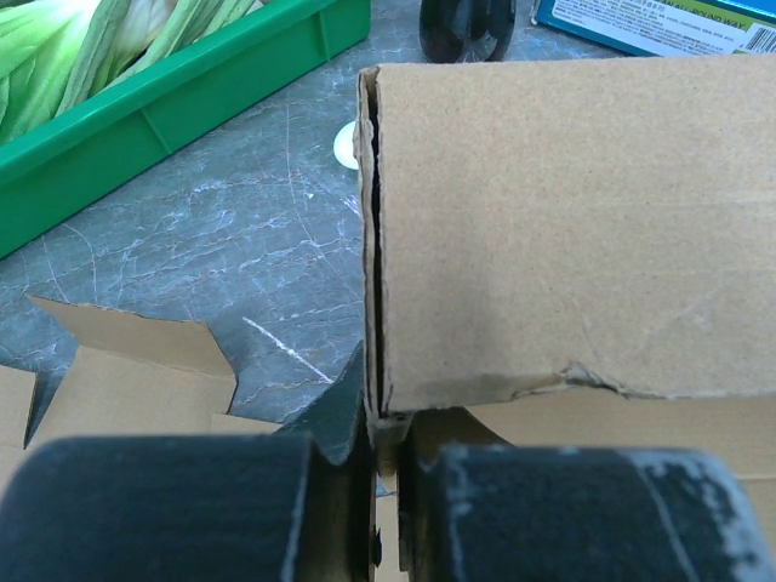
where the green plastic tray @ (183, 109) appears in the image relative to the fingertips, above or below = above
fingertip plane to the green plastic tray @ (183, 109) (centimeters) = 18
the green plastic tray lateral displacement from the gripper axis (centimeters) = left 12
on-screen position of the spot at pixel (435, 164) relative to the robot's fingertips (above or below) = above
